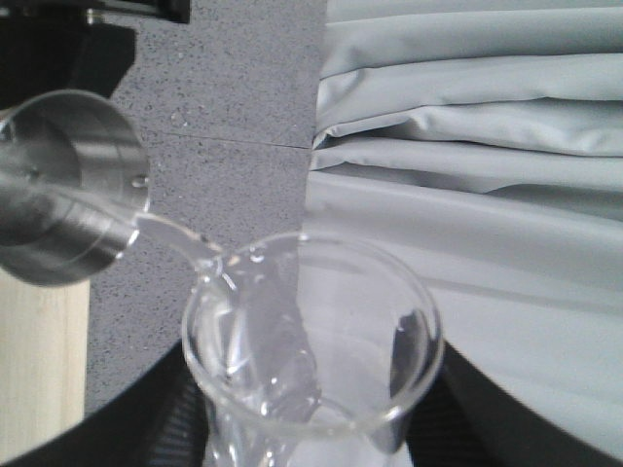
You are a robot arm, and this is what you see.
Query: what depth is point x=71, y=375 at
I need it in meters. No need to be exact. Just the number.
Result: 0.31
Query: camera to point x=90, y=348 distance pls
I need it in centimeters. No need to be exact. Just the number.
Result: 34
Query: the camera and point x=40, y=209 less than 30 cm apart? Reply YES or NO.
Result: YES.
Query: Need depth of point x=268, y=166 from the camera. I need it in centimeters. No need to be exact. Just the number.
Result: 51
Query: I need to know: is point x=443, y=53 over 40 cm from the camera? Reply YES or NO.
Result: YES.
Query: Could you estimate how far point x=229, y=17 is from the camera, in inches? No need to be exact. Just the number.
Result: 16
